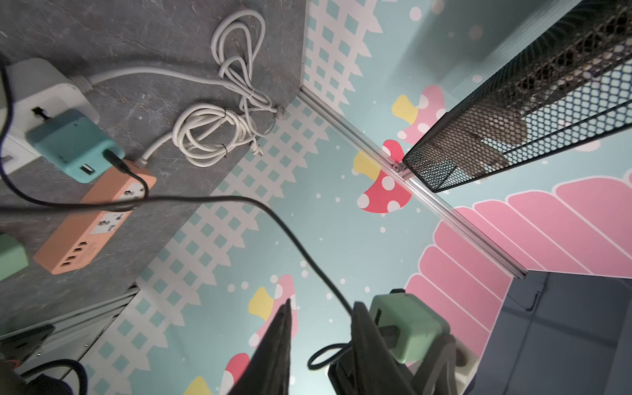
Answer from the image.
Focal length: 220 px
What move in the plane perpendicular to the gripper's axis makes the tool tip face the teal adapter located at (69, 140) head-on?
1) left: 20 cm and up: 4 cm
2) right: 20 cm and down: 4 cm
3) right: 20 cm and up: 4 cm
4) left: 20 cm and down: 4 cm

1

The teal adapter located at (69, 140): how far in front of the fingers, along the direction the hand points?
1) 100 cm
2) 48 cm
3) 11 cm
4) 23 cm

3

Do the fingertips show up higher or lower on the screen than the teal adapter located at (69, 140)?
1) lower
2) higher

1

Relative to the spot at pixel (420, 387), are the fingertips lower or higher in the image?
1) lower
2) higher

2

